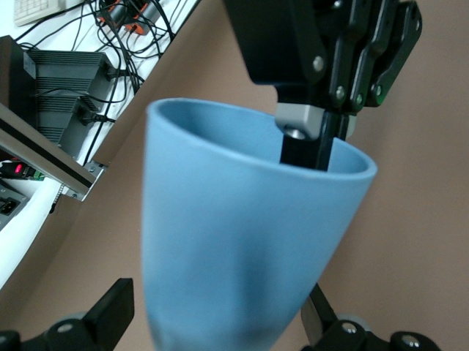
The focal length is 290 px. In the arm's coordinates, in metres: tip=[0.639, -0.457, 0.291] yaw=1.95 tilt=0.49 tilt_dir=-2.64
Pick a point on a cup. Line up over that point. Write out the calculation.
Cup: pixel (243, 228)
Where the gripper would land: (219, 285)
Gap right in the image ≈ 0.019 m
Gap up in the image ≈ 0.016 m
Image right, in the arm's axes = (cos(yaw), sin(yaw)) = (cos(1.95), sin(1.95)) = (-0.370, 0.929)
Image up, in the arm's axes = (-sin(yaw), cos(yaw)) = (-0.929, -0.370)
Move = gap right × image right + gap up × image up = 0.019 × (-0.370, 0.929) + 0.016 × (-0.929, -0.370) = (-0.022, 0.012) m
Target = tip + move = (0.639, -0.457) + (-0.022, 0.012) = (0.617, -0.445) m
Length of the move = √((-0.022)² + 0.012²) = 0.025 m
Lined up already (within 0.02 m)? 0.025 ≥ 0.02, so no
